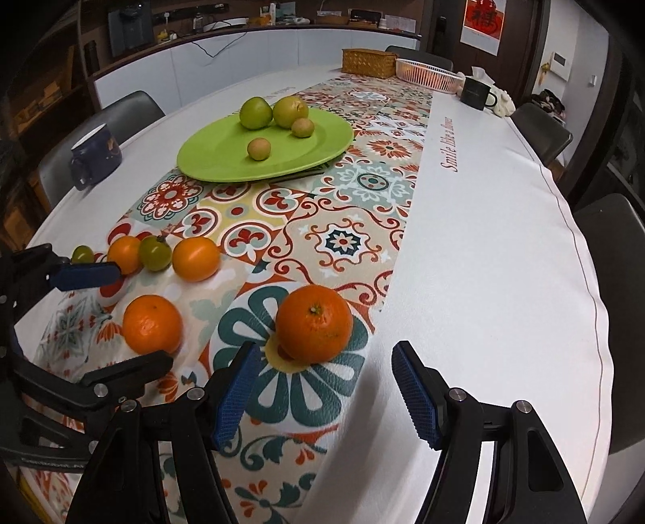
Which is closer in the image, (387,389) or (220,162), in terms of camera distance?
(387,389)

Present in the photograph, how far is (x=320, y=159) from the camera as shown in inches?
8.52

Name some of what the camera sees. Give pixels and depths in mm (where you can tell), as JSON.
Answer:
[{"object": "navy mug", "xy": [94, 155]}, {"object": "wicker basket", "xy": [369, 62]}, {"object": "dark mug", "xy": [477, 93], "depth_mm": 483}, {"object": "red poster", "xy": [481, 24]}, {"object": "stemmed orange", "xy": [313, 329], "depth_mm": 114}, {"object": "pink basket", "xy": [429, 76], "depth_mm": 549}]

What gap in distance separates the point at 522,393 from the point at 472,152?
1.143 feet

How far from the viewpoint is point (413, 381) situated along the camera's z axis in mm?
88

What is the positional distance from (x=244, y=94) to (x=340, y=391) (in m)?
0.620

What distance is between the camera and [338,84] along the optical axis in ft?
1.613

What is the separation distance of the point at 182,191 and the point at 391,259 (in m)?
0.222

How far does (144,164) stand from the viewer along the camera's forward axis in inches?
10.67

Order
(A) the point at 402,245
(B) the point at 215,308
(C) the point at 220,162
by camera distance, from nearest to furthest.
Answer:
(B) the point at 215,308
(A) the point at 402,245
(C) the point at 220,162

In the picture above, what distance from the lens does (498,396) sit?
0.121 meters

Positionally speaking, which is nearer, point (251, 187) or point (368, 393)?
point (368, 393)

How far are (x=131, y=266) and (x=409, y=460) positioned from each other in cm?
23.1

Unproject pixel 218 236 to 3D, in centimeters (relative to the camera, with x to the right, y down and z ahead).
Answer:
(-8.7, -3.4, 18.6)

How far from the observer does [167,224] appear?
19.5cm

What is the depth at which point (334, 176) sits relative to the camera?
0.766ft

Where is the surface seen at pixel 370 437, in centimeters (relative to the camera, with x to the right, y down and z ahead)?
(2.4, 8.5, 11.2)

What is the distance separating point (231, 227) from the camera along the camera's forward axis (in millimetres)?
192
